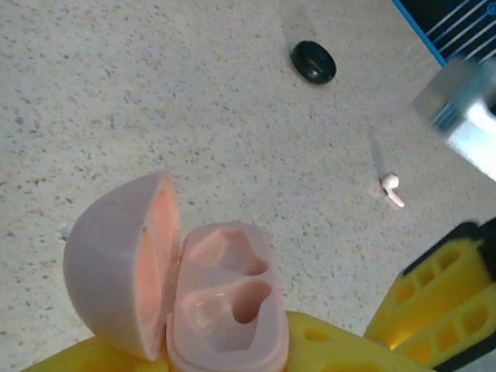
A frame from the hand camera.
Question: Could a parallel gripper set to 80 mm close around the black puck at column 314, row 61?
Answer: yes

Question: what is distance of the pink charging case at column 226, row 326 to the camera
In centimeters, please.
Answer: Looks like 7.4 cm.

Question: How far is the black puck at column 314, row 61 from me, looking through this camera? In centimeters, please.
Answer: The black puck at column 314, row 61 sits about 41.6 cm away.

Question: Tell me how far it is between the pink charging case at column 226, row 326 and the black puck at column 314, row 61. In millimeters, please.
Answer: ~379 mm

